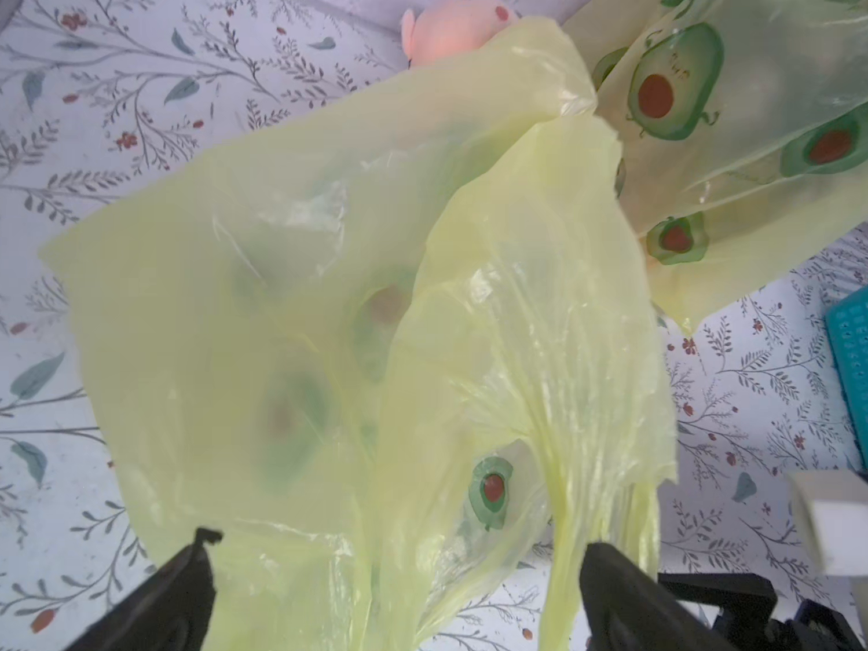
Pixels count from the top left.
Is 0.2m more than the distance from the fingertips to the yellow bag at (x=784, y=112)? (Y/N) N.
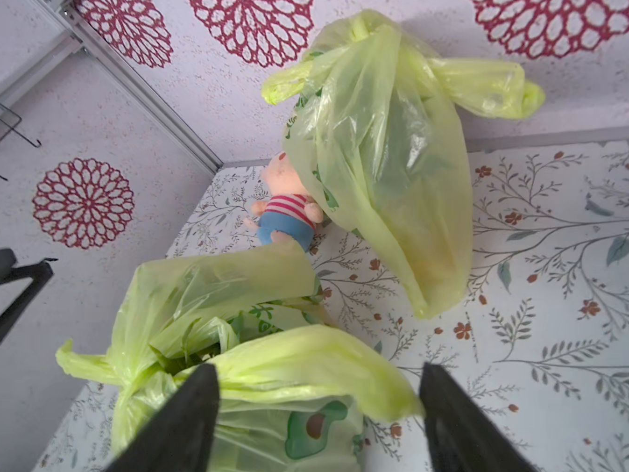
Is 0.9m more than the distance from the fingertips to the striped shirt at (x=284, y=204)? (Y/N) Y.
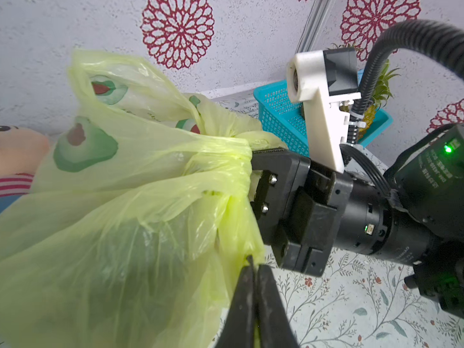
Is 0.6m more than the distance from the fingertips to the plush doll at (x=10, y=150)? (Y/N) Y.
